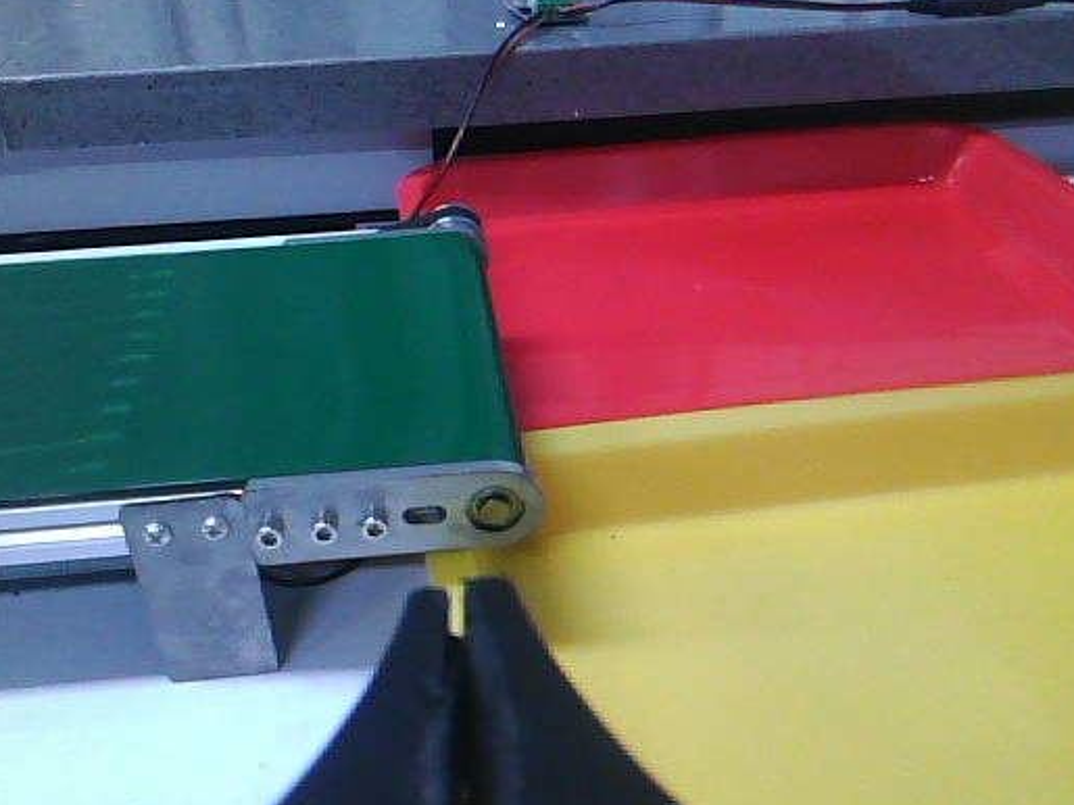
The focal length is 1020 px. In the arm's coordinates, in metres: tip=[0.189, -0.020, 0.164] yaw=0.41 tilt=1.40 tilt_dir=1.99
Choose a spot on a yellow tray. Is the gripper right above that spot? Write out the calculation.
Yellow tray: pixel (874, 620)
Spot straight below the gripper: below the image
Offset right in the image ≈ 0.114 m
Offset up in the image ≈ 0.152 m
Image right, in the arm's axes = (cos(yaw), sin(yaw)) = (cos(0.41), sin(0.41)) = (0.917, 0.399)
Image up, in the arm's axes = (-sin(yaw), cos(yaw)) = (-0.399, 0.917)
Move = offset right * image right + offset up * image up = 0.114 * (0.917, 0.399) + 0.152 * (-0.399, 0.917) = (0.044, 0.185) m
Goal = tip + move = (0.189, -0.020) + (0.044, 0.185) = (0.233, 0.165) m
Length of the move = sqrt(0.044^2 + 0.185^2) = 0.190 m
Lined up (within 0.02 m)? 0.190 >= 0.02, so no
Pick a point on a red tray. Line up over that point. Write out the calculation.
Red tray: pixel (772, 265)
Spot straight below the gripper: below the image
Offset right in the image ≈ 0.145 m
Offset up in the image ≈ 0.392 m
Image right, in the arm's axes = (cos(yaw), sin(yaw)) = (cos(0.41), sin(0.41)) = (0.917, 0.399)
Image up, in the arm's axes = (-sin(yaw), cos(yaw)) = (-0.399, 0.917)
Move = offset right * image right + offset up * image up = 0.145 * (0.917, 0.399) + 0.392 * (-0.399, 0.917) = (-0.023, 0.417) m
Goal = tip + move = (0.189, -0.020) + (-0.023, 0.417) = (0.166, 0.397) m
Length of the move = sqrt((-0.023)^2 + 0.417^2) = 0.418 m
Lined up to begin with (within 0.02 m)? 0.418 >= 0.02, so no
